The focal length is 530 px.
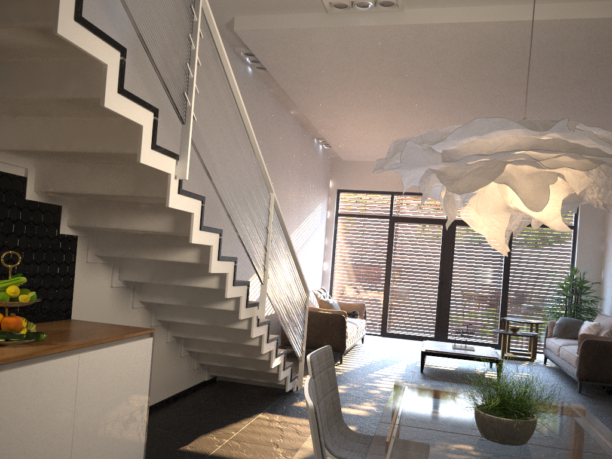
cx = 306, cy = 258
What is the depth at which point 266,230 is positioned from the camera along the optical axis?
4.09 metres

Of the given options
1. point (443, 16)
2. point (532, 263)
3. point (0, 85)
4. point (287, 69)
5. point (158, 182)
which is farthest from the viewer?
point (532, 263)

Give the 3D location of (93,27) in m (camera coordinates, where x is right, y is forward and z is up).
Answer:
(-0.82, 2.03, 0.89)

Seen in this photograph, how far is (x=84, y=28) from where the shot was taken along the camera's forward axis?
200cm

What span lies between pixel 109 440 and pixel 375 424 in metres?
2.47

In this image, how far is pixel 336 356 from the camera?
7884 mm

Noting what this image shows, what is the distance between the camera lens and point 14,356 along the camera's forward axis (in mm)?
2164

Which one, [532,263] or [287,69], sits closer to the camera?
[287,69]

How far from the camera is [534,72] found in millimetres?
5251

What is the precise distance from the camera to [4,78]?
7.64 feet

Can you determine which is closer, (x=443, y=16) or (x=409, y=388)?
(x=409, y=388)

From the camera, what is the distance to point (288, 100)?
720cm

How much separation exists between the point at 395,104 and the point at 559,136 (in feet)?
16.2

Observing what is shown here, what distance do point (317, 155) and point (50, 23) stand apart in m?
7.78

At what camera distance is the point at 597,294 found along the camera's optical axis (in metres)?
9.58

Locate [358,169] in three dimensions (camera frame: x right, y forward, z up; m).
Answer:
(1.07, 10.68, 1.80)

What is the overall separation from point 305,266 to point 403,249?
7.83ft

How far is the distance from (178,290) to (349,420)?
75.2 inches

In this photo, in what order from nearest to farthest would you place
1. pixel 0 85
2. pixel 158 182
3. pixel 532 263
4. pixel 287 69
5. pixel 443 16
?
1. pixel 0 85
2. pixel 158 182
3. pixel 443 16
4. pixel 287 69
5. pixel 532 263

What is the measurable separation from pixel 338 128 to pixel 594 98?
11.3 ft

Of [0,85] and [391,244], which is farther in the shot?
[391,244]

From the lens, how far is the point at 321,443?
1.67 meters

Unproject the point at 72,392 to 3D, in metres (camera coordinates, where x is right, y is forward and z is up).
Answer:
(-1.11, 2.52, -0.64)
